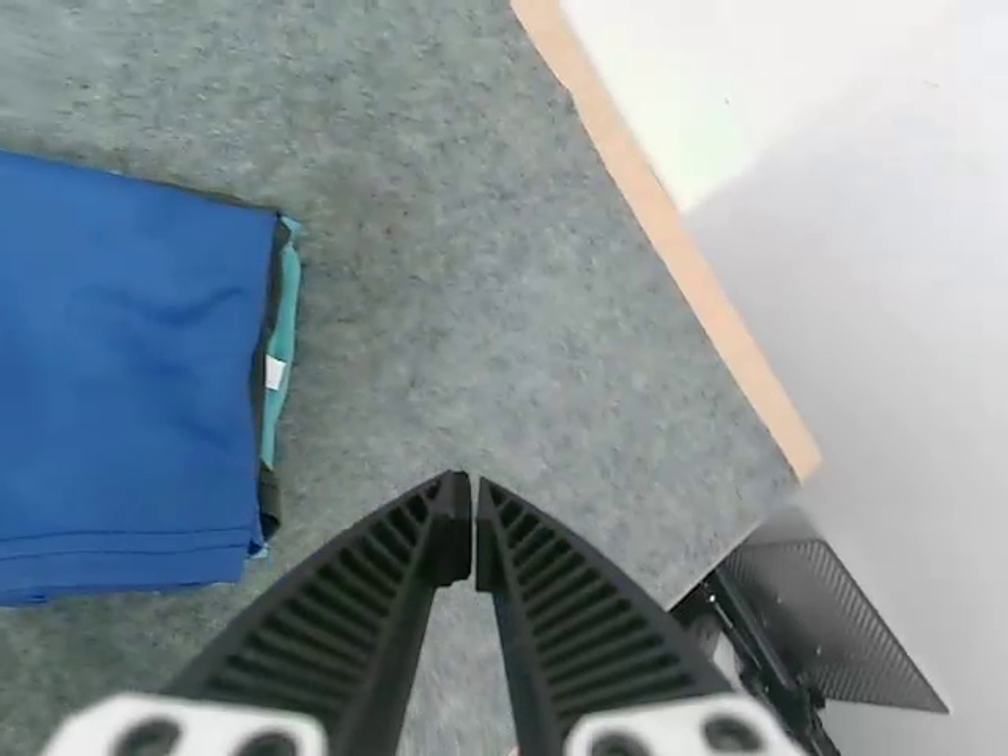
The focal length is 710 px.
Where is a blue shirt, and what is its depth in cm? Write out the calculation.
Pixel: (118, 377)
Opposite edges: (150, 181), (150, 589)
Size in the image = 589 - 181 = 408 px
True size: about 15.9 cm
Distance = focal length * true size / size in the image = 710 * 15.9 / 408 = 27.7 cm
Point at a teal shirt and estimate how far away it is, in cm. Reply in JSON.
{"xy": [279, 370], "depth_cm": 31.5}
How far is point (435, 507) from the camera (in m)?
0.12
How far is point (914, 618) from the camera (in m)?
0.82
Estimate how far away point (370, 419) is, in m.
0.36
